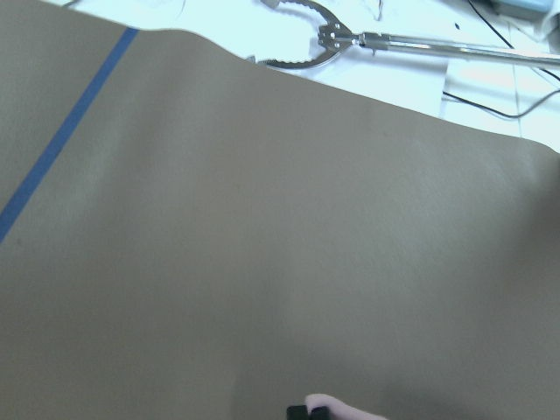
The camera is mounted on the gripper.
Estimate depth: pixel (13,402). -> about 194 mm
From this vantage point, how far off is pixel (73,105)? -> about 284 mm
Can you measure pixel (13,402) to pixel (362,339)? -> about 181 mm
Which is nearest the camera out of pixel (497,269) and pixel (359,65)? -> pixel (497,269)
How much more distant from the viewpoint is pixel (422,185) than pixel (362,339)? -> about 62 mm
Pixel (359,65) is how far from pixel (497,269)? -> about 317 mm
